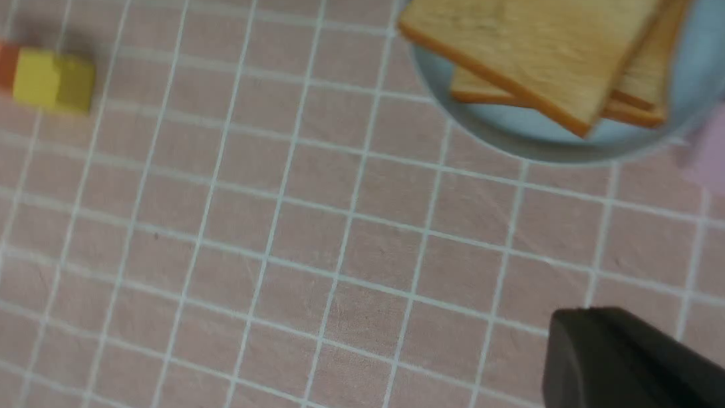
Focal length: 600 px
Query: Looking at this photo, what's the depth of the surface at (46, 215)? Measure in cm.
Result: 42.2 cm
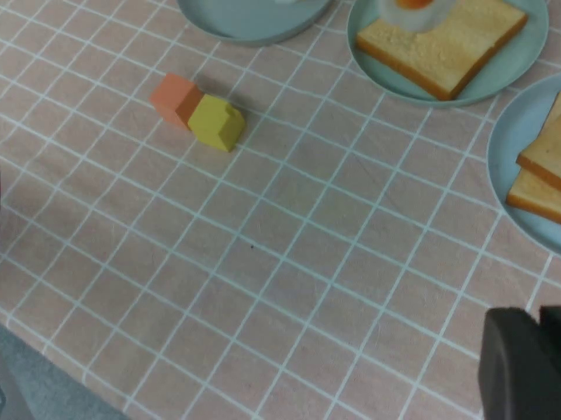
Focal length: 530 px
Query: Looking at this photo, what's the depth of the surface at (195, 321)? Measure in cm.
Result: 45.1 cm
